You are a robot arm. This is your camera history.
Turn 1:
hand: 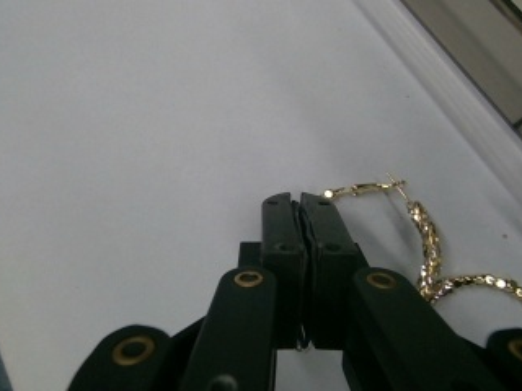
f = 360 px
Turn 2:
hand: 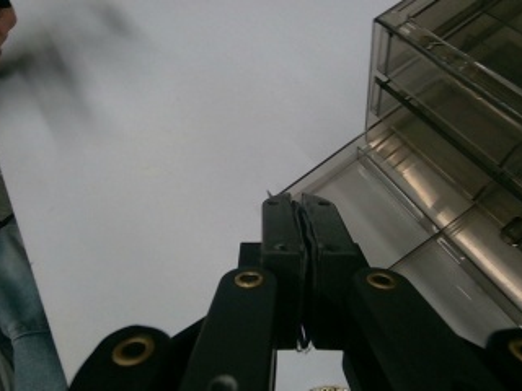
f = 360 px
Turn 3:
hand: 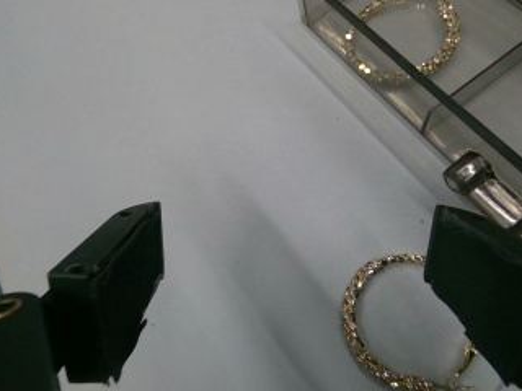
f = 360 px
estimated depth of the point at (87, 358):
63 mm
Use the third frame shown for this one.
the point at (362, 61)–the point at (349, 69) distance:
6 mm
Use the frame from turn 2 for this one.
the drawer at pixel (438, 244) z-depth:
213 mm
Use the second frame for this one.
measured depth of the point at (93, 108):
333 mm
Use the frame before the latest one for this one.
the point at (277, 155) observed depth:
265 mm
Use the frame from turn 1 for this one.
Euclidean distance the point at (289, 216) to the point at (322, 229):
11 mm
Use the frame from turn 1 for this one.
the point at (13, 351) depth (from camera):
116 mm
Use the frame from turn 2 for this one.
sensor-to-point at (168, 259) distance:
252 mm
